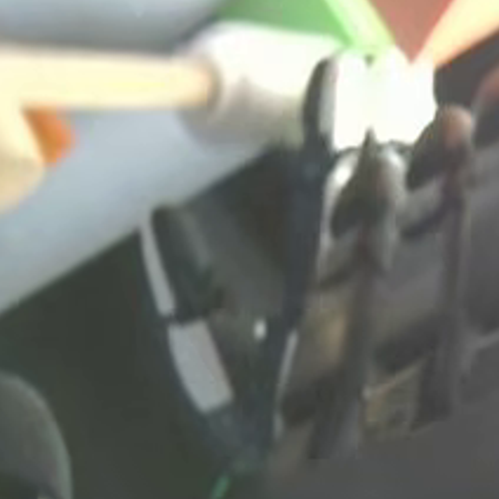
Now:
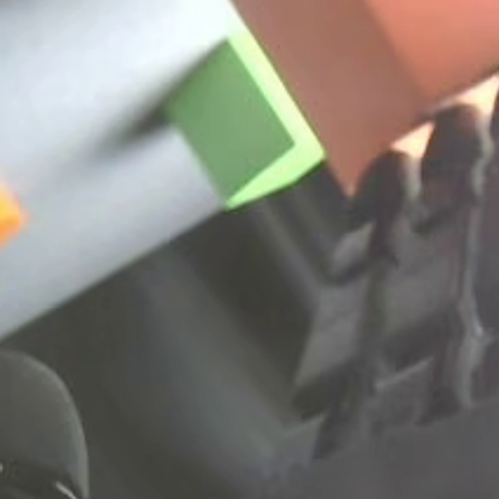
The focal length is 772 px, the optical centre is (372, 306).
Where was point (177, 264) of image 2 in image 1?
[221, 211]
